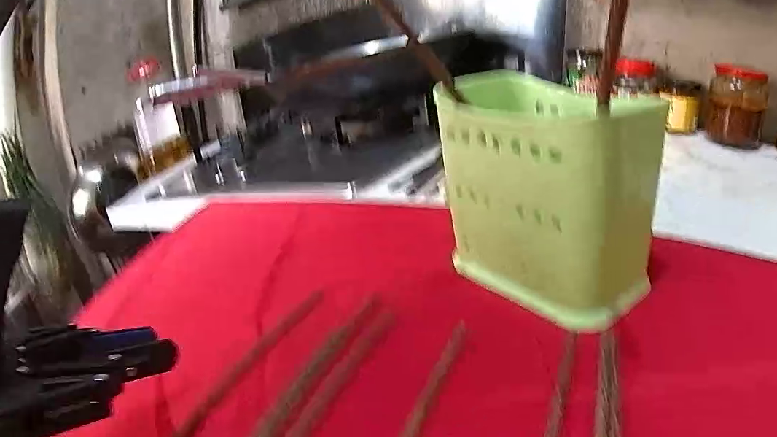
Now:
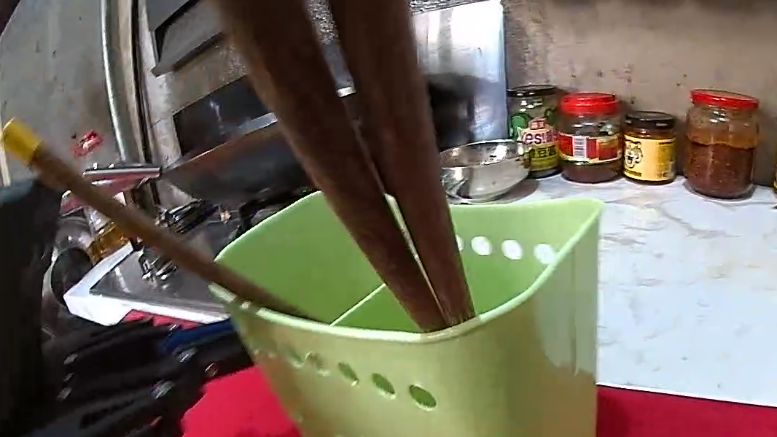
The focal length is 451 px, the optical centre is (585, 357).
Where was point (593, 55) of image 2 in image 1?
[639, 29]
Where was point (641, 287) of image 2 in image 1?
[671, 193]
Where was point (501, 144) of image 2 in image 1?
hidden
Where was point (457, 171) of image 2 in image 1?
hidden
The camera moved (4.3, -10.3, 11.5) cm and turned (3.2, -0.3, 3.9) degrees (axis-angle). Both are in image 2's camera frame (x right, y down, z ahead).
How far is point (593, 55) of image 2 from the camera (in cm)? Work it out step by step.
In image 1: (639, 29)
Lens distortion: too large to triangulate
Depth ≈ 50.2 cm
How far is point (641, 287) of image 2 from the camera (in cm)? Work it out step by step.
In image 1: (671, 193)
Lens distortion: too large to triangulate
Depth ≈ 36.0 cm
